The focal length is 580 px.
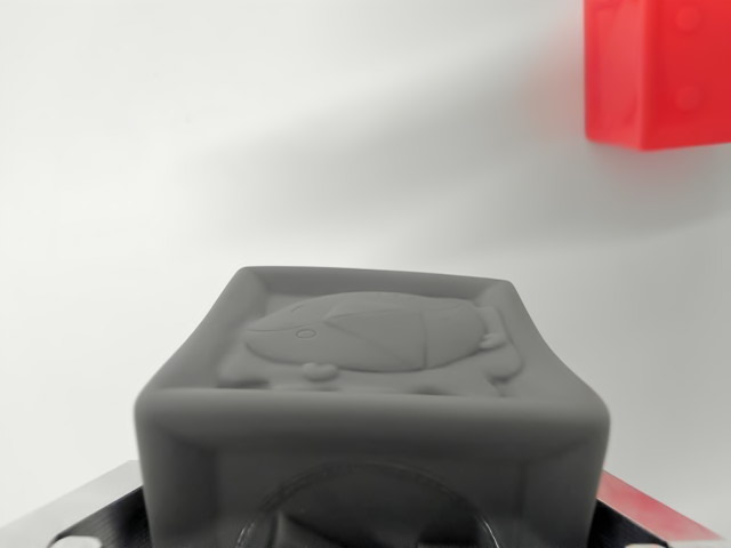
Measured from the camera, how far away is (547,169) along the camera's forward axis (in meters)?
0.237

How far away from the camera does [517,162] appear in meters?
0.236

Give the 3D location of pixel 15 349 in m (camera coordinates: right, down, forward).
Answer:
(-0.161, 0.033, 0.262)

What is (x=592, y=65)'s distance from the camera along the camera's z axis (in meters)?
0.215

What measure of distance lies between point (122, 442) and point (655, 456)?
0.823 feet

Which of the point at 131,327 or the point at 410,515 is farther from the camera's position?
the point at 131,327

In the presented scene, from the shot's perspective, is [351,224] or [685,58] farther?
[351,224]

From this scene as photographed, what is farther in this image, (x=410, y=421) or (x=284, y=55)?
(x=284, y=55)

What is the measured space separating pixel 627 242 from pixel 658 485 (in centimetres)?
12.3

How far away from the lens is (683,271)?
0.249 metres

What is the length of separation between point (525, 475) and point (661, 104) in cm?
15.0

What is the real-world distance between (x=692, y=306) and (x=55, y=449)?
11.74 inches

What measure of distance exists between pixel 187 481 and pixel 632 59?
0.178 metres

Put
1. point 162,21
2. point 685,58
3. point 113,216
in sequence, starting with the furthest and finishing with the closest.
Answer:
point 113,216
point 162,21
point 685,58

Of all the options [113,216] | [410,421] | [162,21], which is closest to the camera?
[410,421]

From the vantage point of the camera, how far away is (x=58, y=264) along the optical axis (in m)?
0.250

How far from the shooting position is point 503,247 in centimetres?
24.6

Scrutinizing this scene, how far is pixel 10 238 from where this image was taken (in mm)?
247

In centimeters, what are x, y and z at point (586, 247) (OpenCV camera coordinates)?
(9.0, -1.2, 24.6)

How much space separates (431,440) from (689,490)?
0.266 meters

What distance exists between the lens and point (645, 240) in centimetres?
24.5

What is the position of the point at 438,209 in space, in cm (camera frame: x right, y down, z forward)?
(2.7, -2.8, 24.2)

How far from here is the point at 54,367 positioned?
0.866 ft
